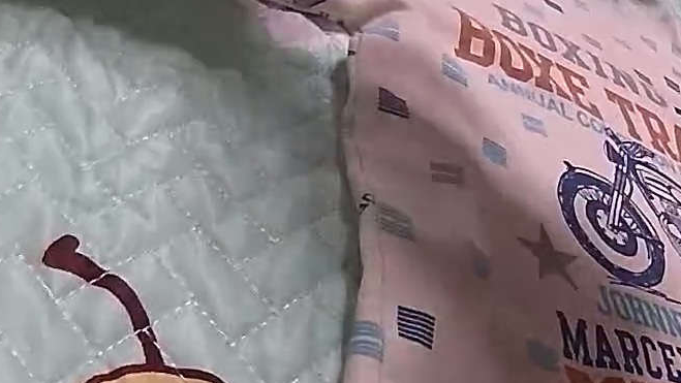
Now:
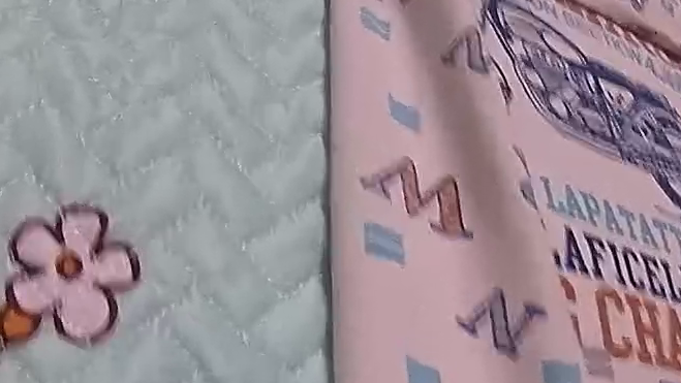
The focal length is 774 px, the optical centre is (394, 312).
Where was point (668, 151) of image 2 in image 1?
out of view
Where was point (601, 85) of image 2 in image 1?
out of view
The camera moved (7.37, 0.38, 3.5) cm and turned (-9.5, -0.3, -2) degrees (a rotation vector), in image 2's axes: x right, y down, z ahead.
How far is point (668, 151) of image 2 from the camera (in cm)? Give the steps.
Match in image 1: out of view, so can't triangulate
Depth ≈ 31.0 cm
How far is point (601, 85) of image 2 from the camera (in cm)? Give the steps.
Match in image 1: out of view, so can't triangulate
Depth ≈ 30.2 cm
